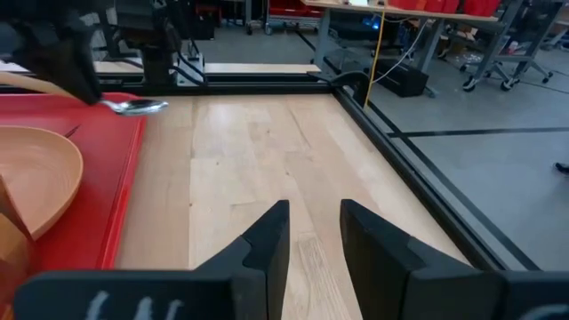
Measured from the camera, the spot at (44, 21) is 249 mm away.
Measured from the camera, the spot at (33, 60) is 255 mm away.
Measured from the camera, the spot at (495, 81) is 3273 mm away.
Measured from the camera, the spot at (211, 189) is 361 mm away.
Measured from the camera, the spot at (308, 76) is 642 mm away.
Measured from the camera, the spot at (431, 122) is 2368 mm away.
